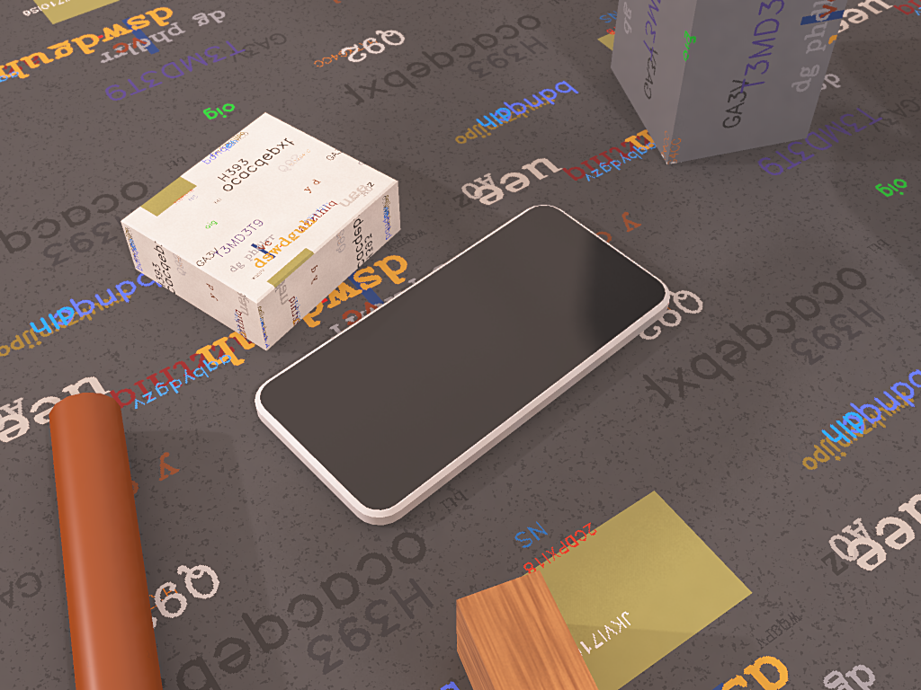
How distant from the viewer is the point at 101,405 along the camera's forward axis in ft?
1.326

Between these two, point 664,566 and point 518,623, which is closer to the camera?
point 518,623

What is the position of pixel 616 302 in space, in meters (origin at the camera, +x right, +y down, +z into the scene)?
(0.061, -0.017, 0.456)

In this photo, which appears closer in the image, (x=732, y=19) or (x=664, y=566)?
(x=664, y=566)

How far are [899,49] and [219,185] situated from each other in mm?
343

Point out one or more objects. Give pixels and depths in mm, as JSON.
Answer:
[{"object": "box", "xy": [263, 228], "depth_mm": 452}]

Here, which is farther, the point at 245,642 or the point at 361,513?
the point at 361,513

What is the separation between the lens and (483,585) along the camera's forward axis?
1.265 ft

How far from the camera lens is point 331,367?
1.425 ft

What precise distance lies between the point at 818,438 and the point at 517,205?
16.3cm

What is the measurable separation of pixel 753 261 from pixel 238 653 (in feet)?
0.850

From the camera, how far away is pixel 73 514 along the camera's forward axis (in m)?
0.375

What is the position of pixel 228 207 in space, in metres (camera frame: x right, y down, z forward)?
(-0.092, -0.054, 0.460)

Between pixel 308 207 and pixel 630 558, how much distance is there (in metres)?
0.186

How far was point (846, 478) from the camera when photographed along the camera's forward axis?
41.3 centimetres

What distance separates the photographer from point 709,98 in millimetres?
495

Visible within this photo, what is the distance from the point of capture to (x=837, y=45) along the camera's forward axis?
22.70 inches

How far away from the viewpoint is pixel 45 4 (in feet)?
1.965
